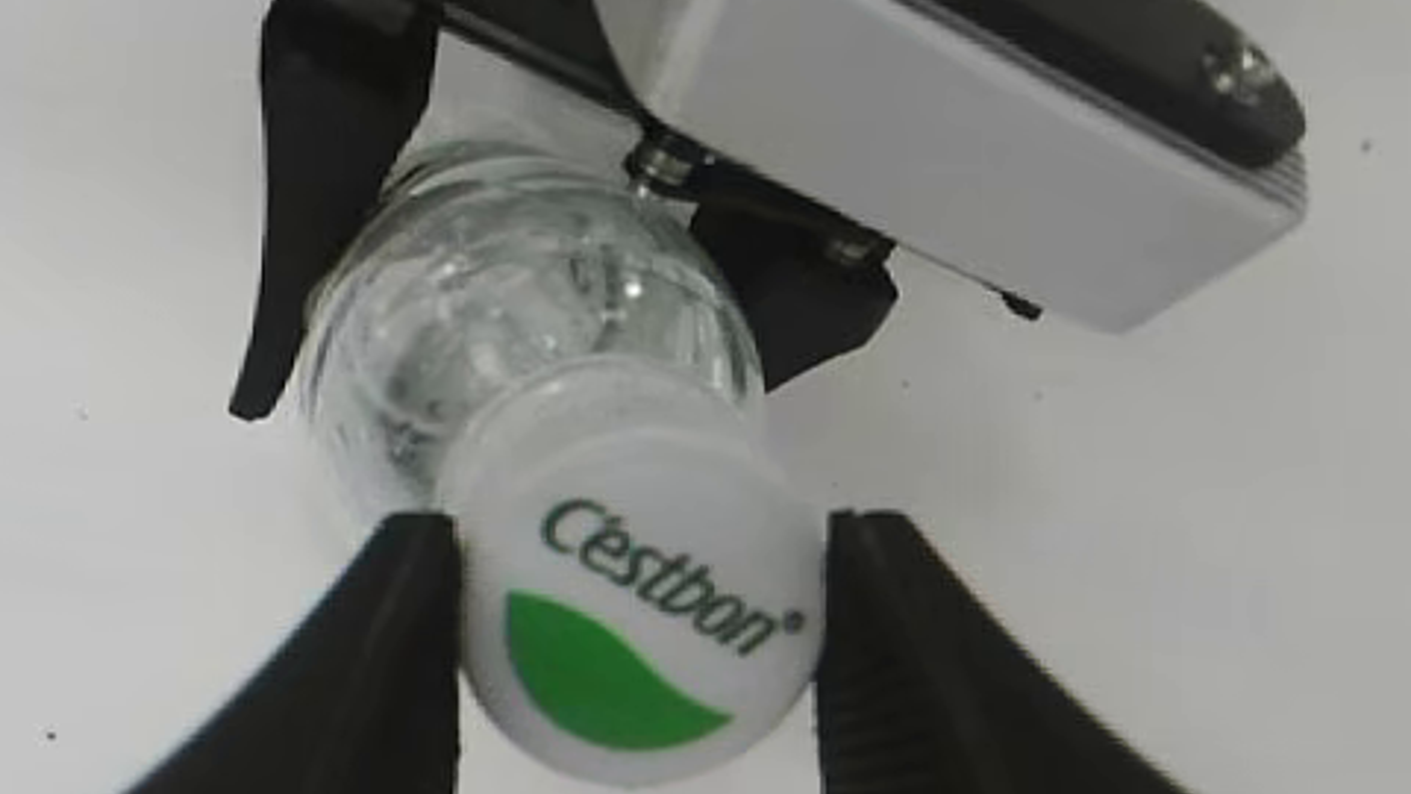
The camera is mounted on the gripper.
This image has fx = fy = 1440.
the white cap breadth: 0.03 m
the white cap depth (from camera): 0.11 m
